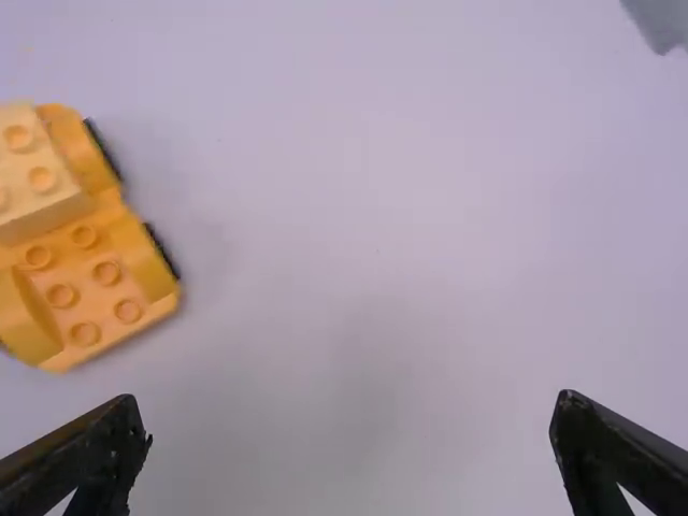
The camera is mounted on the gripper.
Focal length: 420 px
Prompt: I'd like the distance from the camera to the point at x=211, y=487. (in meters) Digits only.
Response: 0.168

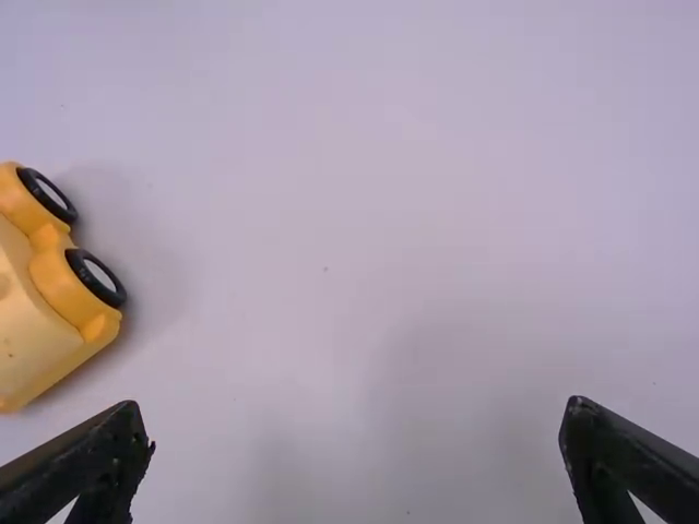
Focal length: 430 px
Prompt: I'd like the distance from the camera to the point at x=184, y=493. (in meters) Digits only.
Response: 0.145

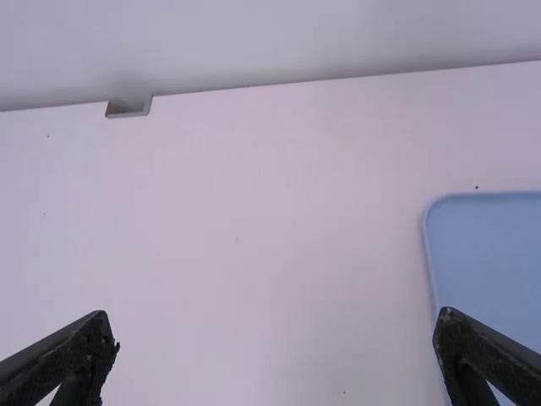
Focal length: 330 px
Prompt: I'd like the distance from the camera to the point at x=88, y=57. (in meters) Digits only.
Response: 0.423

